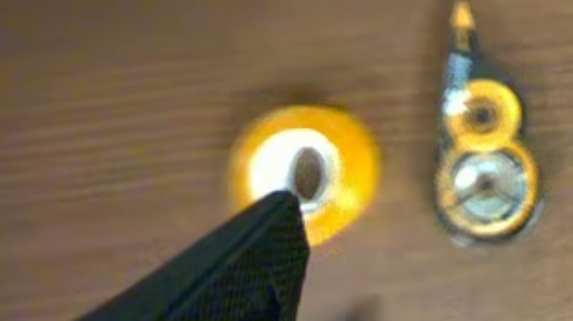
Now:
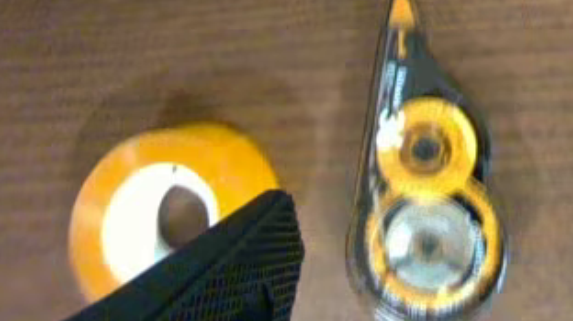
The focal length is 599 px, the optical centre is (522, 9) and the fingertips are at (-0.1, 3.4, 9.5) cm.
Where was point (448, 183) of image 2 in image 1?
[499, 140]
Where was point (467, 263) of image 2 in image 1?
[513, 198]
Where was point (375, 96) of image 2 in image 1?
[444, 78]
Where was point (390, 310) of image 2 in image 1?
[458, 234]
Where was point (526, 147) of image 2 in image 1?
[554, 115]
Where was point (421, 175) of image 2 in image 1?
[480, 134]
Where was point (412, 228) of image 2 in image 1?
[473, 172]
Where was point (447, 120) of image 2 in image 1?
[496, 94]
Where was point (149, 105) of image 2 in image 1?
[281, 90]
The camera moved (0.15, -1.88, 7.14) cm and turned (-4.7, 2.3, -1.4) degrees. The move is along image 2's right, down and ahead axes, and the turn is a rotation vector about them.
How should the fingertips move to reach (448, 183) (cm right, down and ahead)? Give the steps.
Match in image 1: (499, 140)
Lens distortion: small
With the camera's turn undone = (499, 140) rotated by (4.7, -2.3, 1.4) degrees = (473, 89)
Disparity in y = 89 - 183 = -94 px
Pixels from centre = 89 - 9 = 80 px
Depth = (focal length * move down - pixels from centre * move ahead) / disparity = (599 * (-1.88) - 80 * 7.14) / (-94) = (-1126.12 - 571.2) / (-94) = -1697.32 / (-94) = 18.1 cm
Right of the camera = (x - centre x) * depth / focal length = (448 - 522) * 18.1 / 599 = -2.2 cm
Down from the camera = (y - centre y) * depth / focal length = (183 - 9) * 18.1 / 599 = 5.3 cm
Offset = (right, down, depth) - fingertips = (-2.2, 5.3, 18.1) - (-0.1, 3.4, 9.5) = (-2.1, 1.9, 8.6) cm
Between the fingers? no
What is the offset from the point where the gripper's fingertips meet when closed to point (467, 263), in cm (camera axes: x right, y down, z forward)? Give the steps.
Match in image 1: (513, 198)
Lens distortion: small
With the camera's turn undone = (513, 198) rotated by (4.7, -2.3, 1.4) degrees = (485, 145)
Disparity in y = 145 - 263 = -118 px
Pixels from centre = 145 - 9 = 136 px
Depth = (focal length * move down - pixels from centre * move ahead) / disparity = (599 * (-1.88) - 136 * 7.14) / (-118) = (-1126.12 - 971.04) / (-118) = -2097.16 / (-118) = 17.8 cm
Right of the camera = (x - centre x) * depth / focal length = (467 - 522) * 17.8 / 599 = -1.6 cm
Down from the camera = (y - centre y) * depth / focal length = (263 - 9) * 17.8 / 599 = 7.5 cm
Offset = (right, down, depth) - fingertips = (-1.6, 7.5, 17.8) - (-0.1, 3.4, 9.5) = (-1.5, 4.1, 8.3) cm
Between the fingers? no
